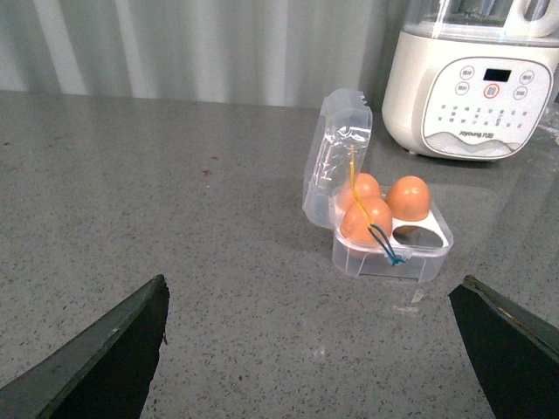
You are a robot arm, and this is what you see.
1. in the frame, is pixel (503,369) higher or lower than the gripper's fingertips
lower
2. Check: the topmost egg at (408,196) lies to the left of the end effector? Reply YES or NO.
NO
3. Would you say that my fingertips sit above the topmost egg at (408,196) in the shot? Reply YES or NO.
NO
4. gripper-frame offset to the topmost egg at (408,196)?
right 10.6 cm, then down 7.1 cm, then forward 19.9 cm
